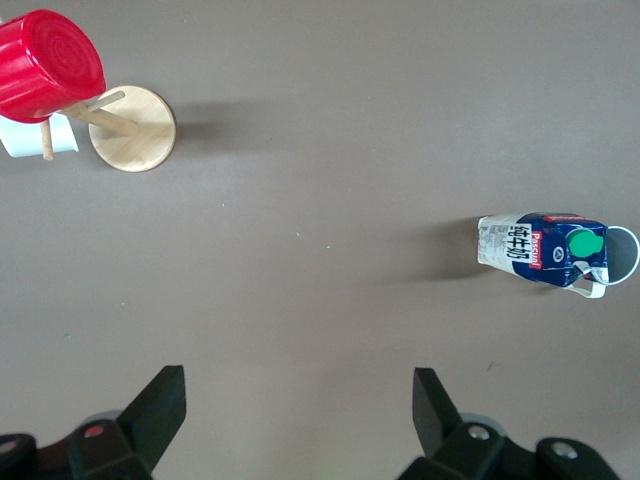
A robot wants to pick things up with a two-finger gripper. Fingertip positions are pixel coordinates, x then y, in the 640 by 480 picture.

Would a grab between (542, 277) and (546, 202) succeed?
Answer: No

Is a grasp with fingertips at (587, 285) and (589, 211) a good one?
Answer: Yes

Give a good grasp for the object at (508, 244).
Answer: [[554, 287], [556, 213]]

